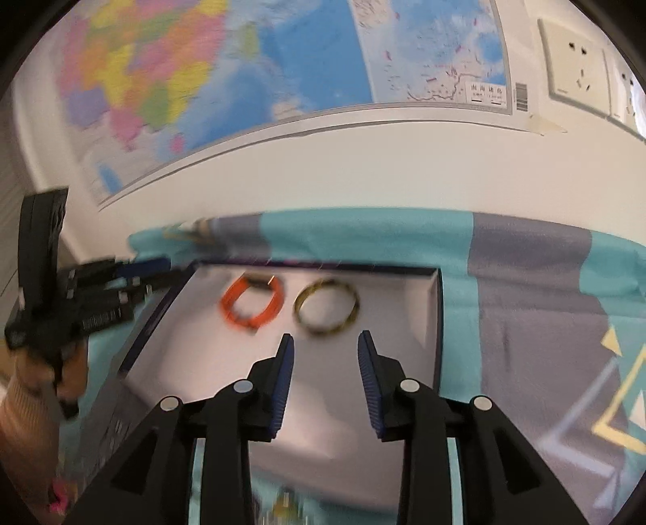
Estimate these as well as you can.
Q1. So is the surface at (258, 209) further from the camera than 0.2 m, would you say?
(a) No (b) Yes
A1. (b) Yes

Q2. How far off is the surface at (186, 247) from the surface at (517, 315)?
(a) 1.964 m (b) 0.985 m (c) 0.247 m (d) 0.494 m
A2. (d) 0.494 m

Q3. What's the distance between the surface at (466, 346) and the surface at (258, 209)?
(a) 0.294 m (b) 0.067 m (c) 0.617 m (d) 0.140 m
A3. (a) 0.294 m

